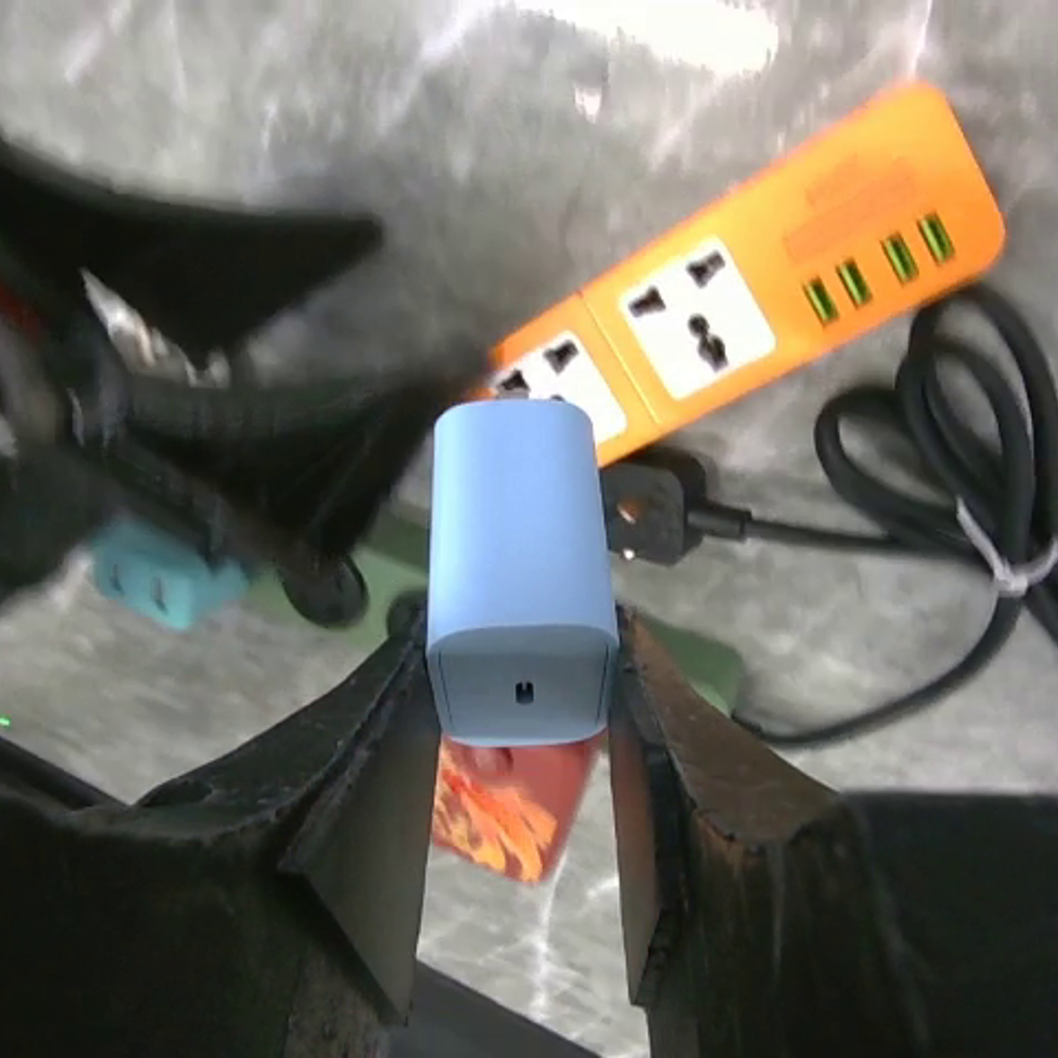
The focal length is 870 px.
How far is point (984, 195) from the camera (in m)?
0.213
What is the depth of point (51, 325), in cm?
20.1
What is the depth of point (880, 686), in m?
0.306
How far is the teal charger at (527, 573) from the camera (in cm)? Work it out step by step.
Physical size: about 2.6 cm
Opposite edges: (430, 573), (609, 573)
Apparent size = 609 - 430 = 179 px
Depth = focal length * physical size / apparent size = 870 * 2.6 / 179 = 12.6 cm
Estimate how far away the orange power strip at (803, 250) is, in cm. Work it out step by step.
Physical size: about 13.5 cm
Opposite edges: (523, 393), (975, 163)
Apparent size = sqrt((975 - 523)^2 + (393 - 163)^2) = 507 px
Depth = focal length * physical size / apparent size = 870 * 13.5 / 507 = 23.2 cm
